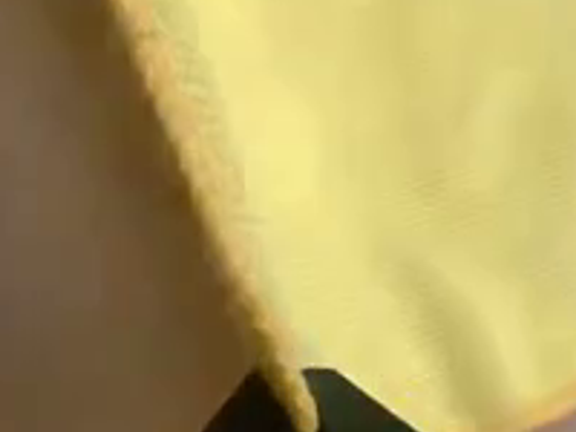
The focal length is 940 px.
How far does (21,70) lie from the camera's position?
193 mm

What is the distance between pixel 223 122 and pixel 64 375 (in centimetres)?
6.1

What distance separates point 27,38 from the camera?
19.5 centimetres

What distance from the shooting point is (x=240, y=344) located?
0.200 meters

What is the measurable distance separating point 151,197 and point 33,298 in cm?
3.3

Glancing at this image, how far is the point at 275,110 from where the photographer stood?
0.634 feet

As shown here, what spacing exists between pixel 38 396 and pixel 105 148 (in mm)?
53

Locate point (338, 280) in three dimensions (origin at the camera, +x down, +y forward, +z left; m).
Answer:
(0.013, 0.193, -0.010)

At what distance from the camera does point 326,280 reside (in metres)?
0.192

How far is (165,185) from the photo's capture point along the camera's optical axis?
0.654ft

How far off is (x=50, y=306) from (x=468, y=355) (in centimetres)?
8.8

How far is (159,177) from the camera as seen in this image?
199mm

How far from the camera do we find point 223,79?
19.1 centimetres

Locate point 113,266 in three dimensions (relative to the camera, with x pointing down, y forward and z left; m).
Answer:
(0.011, 0.194, 0.037)

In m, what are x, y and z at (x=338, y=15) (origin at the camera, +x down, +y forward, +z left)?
(-0.042, 0.199, -0.010)

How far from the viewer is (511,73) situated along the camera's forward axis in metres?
0.210
